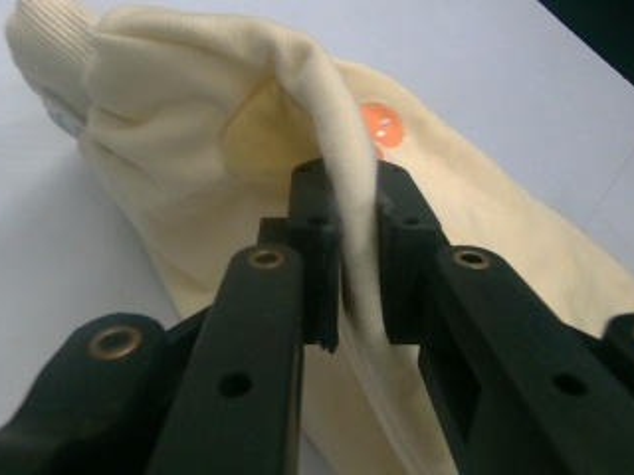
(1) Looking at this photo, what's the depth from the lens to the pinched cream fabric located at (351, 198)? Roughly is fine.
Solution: The camera is separated from the pinched cream fabric located at (351, 198) by 10cm.
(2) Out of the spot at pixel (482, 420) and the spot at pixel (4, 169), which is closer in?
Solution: The spot at pixel (482, 420) and the spot at pixel (4, 169) differ in depth, and the closer of them is the spot at pixel (482, 420).
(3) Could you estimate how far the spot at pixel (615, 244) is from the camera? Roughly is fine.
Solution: The depth of the spot at pixel (615, 244) is 30cm.
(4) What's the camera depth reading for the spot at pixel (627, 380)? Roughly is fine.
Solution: The image puts the spot at pixel (627, 380) at a depth of 6cm.
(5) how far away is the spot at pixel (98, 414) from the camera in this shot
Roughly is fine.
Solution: The estimated depth of the spot at pixel (98, 414) from the camera is 5cm.
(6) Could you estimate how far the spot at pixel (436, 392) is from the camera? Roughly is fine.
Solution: The estimated depth of the spot at pixel (436, 392) from the camera is 8cm.
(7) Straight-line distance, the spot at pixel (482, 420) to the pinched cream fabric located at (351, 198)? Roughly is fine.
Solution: A straight line from the spot at pixel (482, 420) to the pinched cream fabric located at (351, 198) would be 5cm long.
